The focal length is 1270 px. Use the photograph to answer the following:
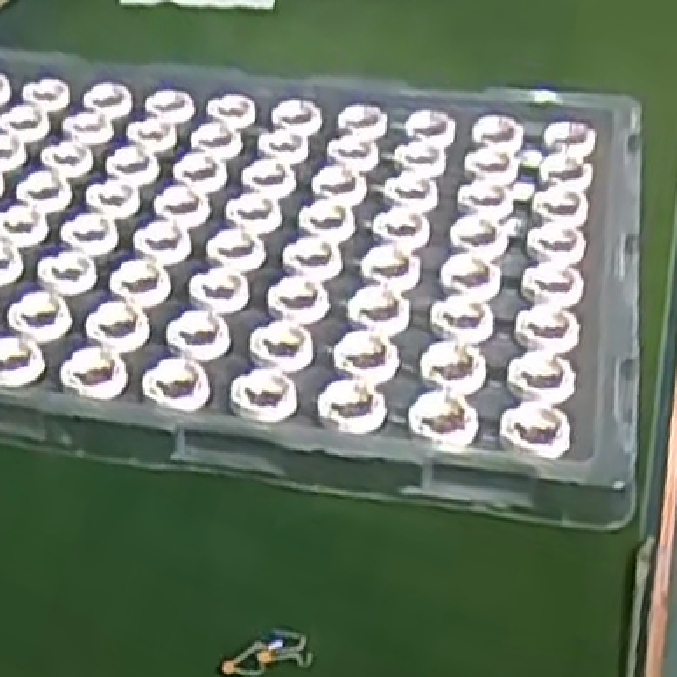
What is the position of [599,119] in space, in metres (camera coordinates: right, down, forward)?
(0.118, -0.099, 0.580)

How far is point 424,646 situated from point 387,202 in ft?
0.723

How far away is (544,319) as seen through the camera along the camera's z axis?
0.474 m

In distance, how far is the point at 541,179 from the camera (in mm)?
554

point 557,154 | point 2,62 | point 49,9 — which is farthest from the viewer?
point 49,9

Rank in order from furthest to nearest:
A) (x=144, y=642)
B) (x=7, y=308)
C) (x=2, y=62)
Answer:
(x=2, y=62), (x=7, y=308), (x=144, y=642)

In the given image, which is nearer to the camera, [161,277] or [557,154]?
[161,277]

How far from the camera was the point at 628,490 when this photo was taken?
0.404 meters

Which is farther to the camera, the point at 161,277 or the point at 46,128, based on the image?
the point at 46,128

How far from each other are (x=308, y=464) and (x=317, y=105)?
23.5 centimetres

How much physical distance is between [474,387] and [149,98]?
0.827 ft

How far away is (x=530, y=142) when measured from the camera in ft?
1.900

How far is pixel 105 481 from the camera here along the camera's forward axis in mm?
426

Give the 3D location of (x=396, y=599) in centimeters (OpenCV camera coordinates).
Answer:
(1.7, 7.9, 38.7)

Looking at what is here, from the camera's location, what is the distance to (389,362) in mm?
457

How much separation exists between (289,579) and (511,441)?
0.089 m

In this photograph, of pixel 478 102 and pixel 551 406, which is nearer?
pixel 551 406

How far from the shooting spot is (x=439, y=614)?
15.00 inches

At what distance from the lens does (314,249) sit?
1.679 ft

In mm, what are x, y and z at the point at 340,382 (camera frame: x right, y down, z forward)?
(1, 15, 447)

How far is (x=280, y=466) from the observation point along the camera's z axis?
1.386ft

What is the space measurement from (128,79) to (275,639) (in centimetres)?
34.2
